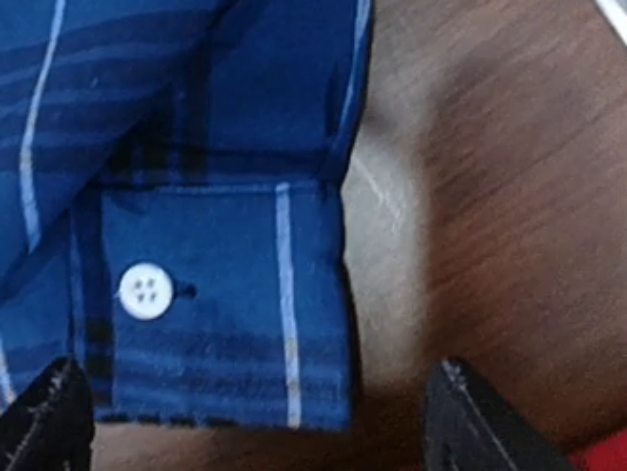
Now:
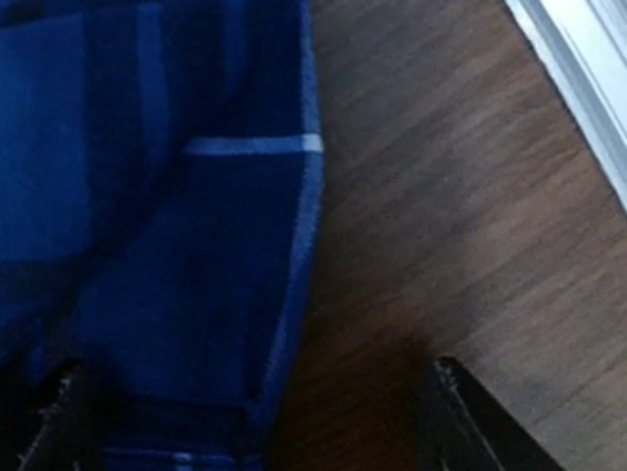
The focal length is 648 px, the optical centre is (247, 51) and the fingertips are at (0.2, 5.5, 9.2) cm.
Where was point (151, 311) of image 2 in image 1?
[258, 87]
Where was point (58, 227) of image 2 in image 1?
out of view
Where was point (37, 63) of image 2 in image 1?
out of view
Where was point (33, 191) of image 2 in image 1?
out of view
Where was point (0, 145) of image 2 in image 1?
out of view
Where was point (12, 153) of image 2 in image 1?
out of view
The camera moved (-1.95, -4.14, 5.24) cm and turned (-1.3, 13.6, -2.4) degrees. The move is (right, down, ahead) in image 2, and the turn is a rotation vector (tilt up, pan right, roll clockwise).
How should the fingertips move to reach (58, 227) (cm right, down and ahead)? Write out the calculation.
In image 1: out of view, so can't triangulate
Depth by eye: about 9.6 cm
Right of the camera: about -3.0 cm
Down from the camera: about 2.8 cm
From the fingertips = (right, down, depth) - fingertips = (-3.0, 2.8, 9.6) - (0.2, 5.5, 9.2) = (-3.2, -2.7, 0.4) cm
Between the fingers? no
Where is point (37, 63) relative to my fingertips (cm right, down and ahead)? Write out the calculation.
In image 1: out of view, so can't triangulate
Depth by eye: about 10.0 cm
Right of the camera: about -3.4 cm
Down from the camera: about 0.2 cm
From the fingertips = (right, down, depth) - fingertips = (-3.4, 0.2, 10.0) - (0.2, 5.5, 9.2) = (-3.6, -5.3, 0.8) cm
Between the fingers? no
